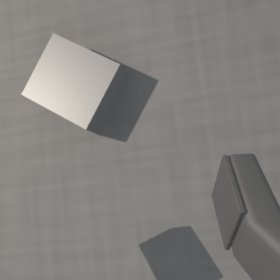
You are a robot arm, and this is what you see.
Given the gripper's current pointing direction, how far ahead of the fingertips is the block at pixel <76, 84>? roughly 75 mm
